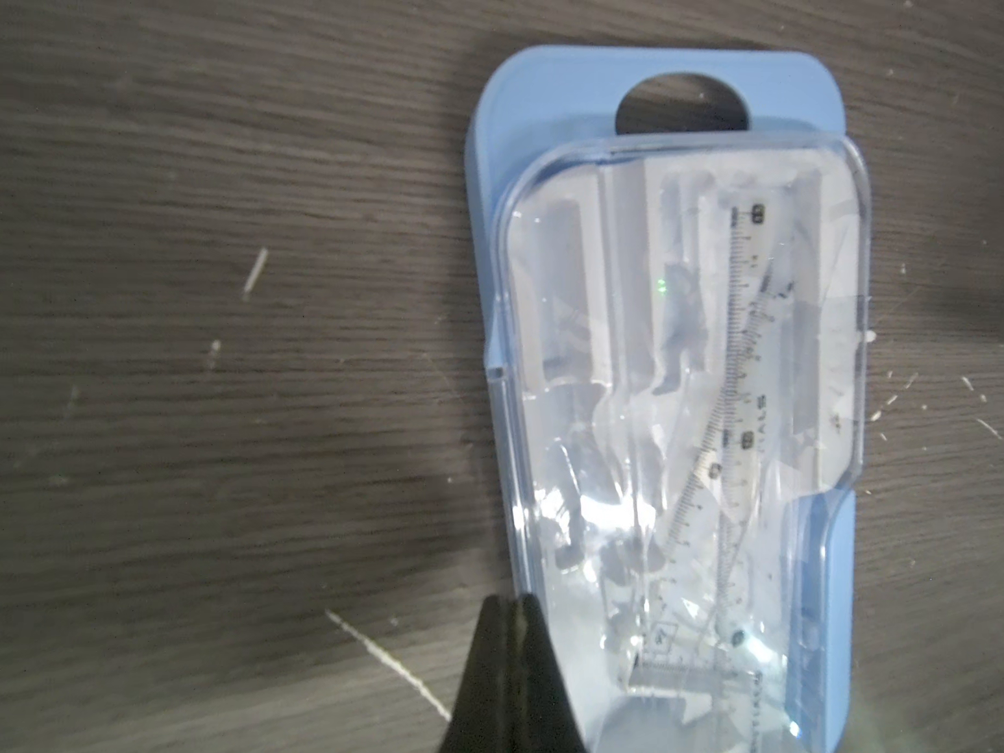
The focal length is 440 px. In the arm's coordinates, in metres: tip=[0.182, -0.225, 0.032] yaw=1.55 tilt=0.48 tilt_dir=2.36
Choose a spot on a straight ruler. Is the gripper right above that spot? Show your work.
Straight ruler: pixel (736, 378)
Spot straight below the gripper: (472, 577)
Error right in the picture ~ 0.059 m
Error up in the picture ~ 0.048 m
Picture right, in the arm's axes = (cos(yaw), sin(yaw)) = (cos(1.55), sin(1.55)) = (0.021, 1.000)
Picture up, in the arm's axes = (-sin(yaw), cos(yaw)) = (-1.000, 0.021)
Move = error right * picture right + error up * picture up = 0.059 * (0.021, 1.000) + 0.048 * (-1.000, 0.021) = (-0.047, 0.060) m
Target = tip + move = (0.182, -0.225) + (-0.047, 0.060) = (0.135, -0.165) m
Length of the move = sqrt((-0.047)**2 + 0.060**2) = 0.076 m
Lined up (within 0.02 m)? 0.076 >= 0.02, so no
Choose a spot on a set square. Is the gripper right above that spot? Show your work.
Set square: pixel (697, 486)
Spot straight below the gripper: (472, 577)
Error right in the picture ~ 0.050 m
Error up in the picture ~ 0.024 m
Picture right, in the arm's axes = (cos(yaw), sin(yaw)) = (cos(1.55), sin(1.55)) = (0.021, 1.000)
Picture up, in the arm's axes = (-sin(yaw), cos(yaw)) = (-1.000, 0.021)
Move = error right * picture right + error up * picture up = 0.050 * (0.021, 1.000) + 0.024 * (-1.000, 0.021) = (-0.023, 0.051) m
Target = tip + move = (0.182, -0.225) + (-0.023, 0.051) = (0.159, -0.174) m
Length of the move = sqrt((-0.023)**2 + 0.051**2) = 0.056 m
Lined up (within 0.02 m)? 0.056 >= 0.02, so no
